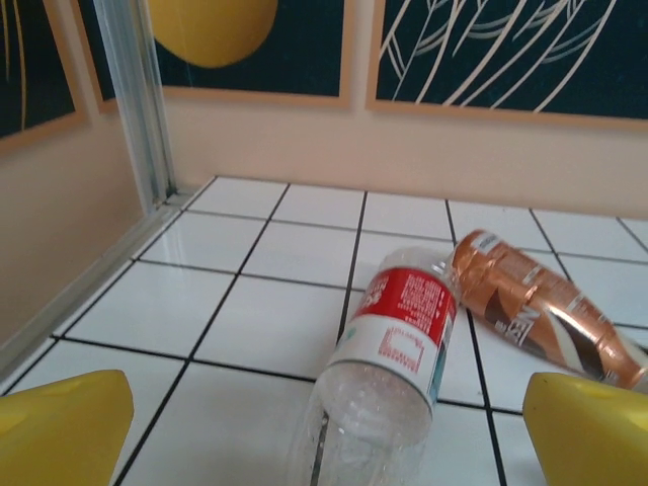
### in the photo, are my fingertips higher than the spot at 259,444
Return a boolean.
True.

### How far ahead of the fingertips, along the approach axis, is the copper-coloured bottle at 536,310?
Estimated 15.1 centimetres.

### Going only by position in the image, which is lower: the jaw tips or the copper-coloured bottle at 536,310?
The jaw tips are lower in the image.

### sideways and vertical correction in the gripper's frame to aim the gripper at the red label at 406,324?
The in-plane displacement from the gripper axis to the red label at 406,324 amounts to 4.5 centimetres to the right and 6.6 centimetres down.

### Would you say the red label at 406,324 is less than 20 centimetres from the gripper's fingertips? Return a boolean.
true

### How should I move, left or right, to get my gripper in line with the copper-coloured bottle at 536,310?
Pretty sure it's right.

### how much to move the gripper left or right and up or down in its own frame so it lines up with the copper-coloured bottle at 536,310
Go 14.1 centimetres to the right and 8.5 centimetres down.

